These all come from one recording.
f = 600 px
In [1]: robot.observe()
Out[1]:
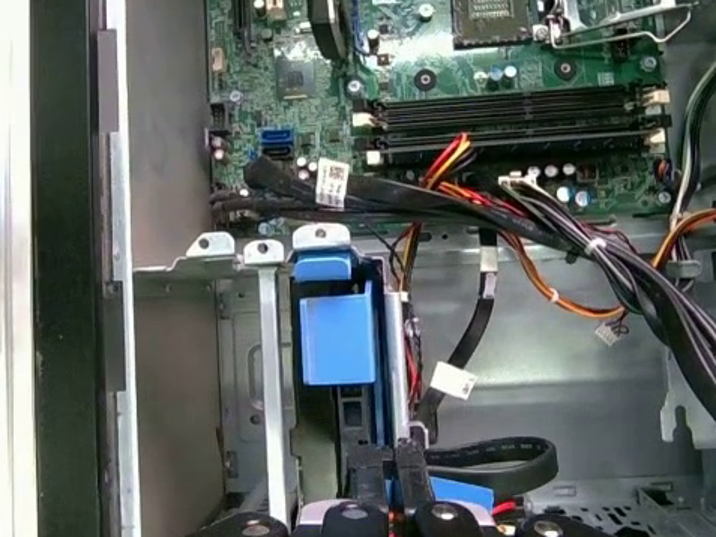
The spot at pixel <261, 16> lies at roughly 13 in from the camera.
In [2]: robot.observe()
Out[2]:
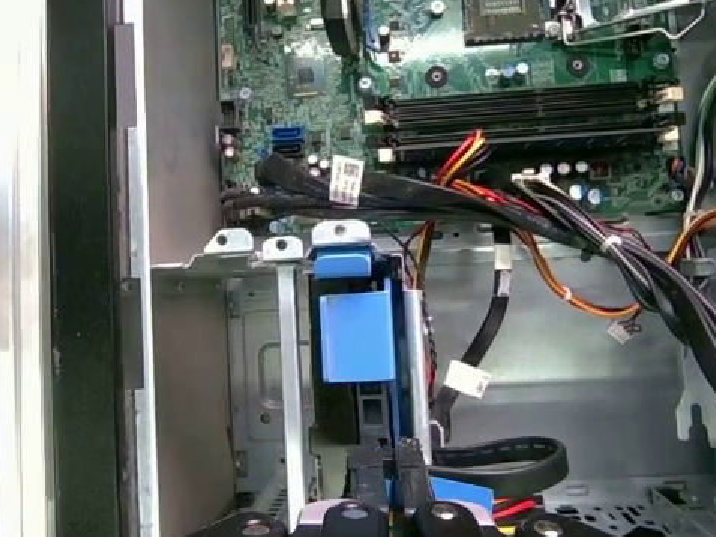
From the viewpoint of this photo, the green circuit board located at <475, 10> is 12 in away.
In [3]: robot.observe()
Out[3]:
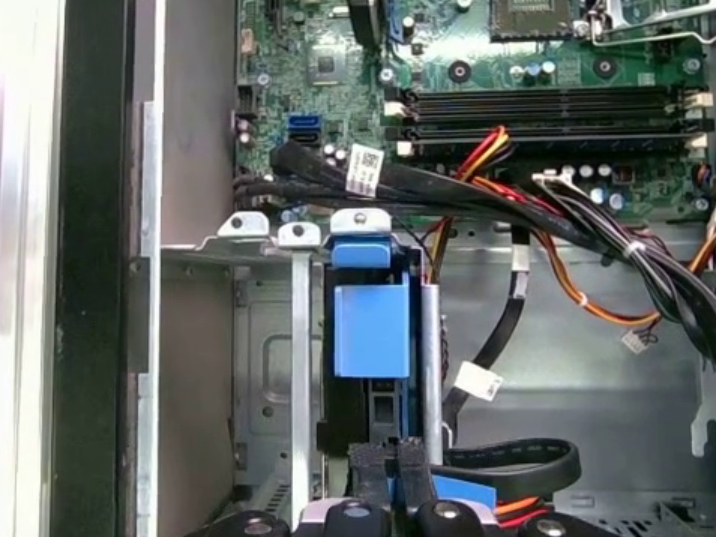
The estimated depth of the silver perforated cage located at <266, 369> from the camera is 13 in.
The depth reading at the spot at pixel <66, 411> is 6 in.
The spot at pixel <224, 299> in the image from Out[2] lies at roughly 13 in from the camera.
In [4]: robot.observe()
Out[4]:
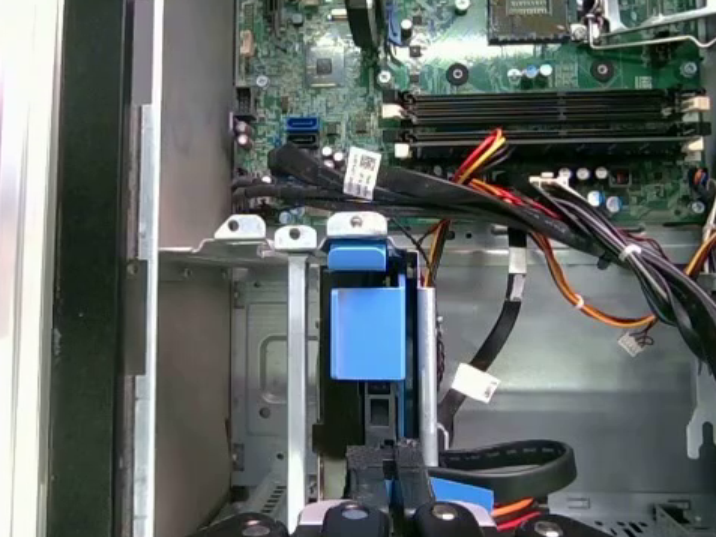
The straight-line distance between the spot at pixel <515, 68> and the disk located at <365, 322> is 8 in.
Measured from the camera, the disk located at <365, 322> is 7 in away.
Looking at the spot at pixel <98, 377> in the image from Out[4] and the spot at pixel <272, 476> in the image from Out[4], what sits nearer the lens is the spot at pixel <98, 377> in the image from Out[4].
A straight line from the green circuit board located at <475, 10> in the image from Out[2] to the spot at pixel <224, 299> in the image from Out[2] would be 8 in long.
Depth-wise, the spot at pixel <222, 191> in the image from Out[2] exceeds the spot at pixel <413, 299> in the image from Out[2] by 5 in.
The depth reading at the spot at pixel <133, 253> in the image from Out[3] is 6 in.
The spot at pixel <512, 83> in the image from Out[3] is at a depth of 12 in.
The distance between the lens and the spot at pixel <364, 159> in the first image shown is 12 in.
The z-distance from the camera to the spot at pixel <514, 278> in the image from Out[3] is 10 in.
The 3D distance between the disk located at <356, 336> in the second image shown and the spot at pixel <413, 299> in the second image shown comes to 1 in.
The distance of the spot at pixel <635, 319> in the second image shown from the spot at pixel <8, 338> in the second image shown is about 14 in.
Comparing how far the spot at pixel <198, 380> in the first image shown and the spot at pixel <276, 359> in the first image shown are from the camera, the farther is the spot at pixel <198, 380> in the first image shown.
